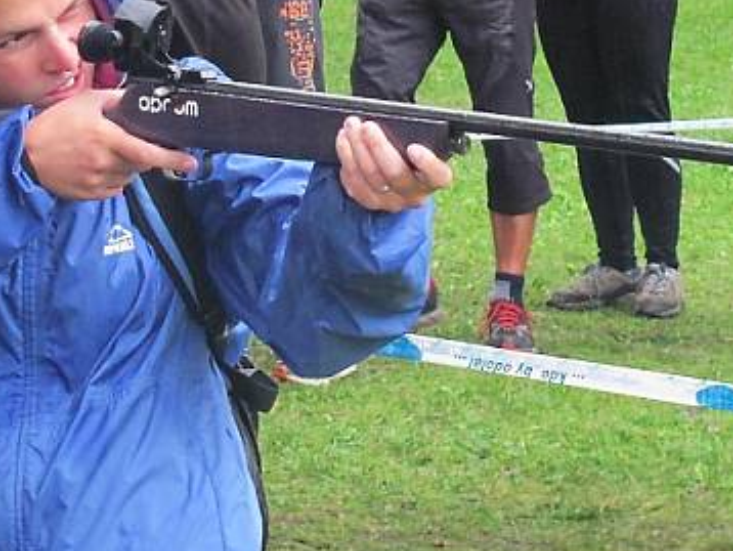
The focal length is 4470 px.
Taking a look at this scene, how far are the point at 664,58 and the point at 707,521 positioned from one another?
12.3 feet

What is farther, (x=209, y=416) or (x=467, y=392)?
(x=467, y=392)

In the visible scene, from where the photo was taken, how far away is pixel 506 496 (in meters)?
11.3

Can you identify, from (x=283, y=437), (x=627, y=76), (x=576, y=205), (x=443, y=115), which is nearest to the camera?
(x=443, y=115)

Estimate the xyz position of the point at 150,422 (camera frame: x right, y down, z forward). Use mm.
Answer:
(-228, 156, 4739)

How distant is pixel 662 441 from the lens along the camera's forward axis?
12085 millimetres

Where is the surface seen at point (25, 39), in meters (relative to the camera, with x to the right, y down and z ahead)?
(-0.36, -0.25, 4.78)

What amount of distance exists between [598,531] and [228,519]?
603 centimetres

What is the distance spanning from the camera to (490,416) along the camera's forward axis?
495 inches

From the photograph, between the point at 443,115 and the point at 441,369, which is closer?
the point at 443,115

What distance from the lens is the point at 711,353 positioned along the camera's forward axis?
43.1 feet

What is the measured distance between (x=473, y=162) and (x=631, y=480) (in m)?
5.91

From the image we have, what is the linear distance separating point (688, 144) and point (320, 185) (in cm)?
46

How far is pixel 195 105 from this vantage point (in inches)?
177

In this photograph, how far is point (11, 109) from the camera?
15.7ft

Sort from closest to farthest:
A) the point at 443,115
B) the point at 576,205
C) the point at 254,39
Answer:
the point at 443,115 < the point at 254,39 < the point at 576,205

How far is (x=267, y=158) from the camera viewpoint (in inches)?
183

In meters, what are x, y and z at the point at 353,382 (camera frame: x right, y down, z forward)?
(-0.04, 0.32, 13.27)

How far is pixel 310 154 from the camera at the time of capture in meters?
4.47

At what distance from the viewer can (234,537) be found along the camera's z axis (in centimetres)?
479

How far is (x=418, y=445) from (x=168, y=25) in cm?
753

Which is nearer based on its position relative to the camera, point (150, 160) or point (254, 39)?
point (150, 160)

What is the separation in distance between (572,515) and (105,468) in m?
6.39
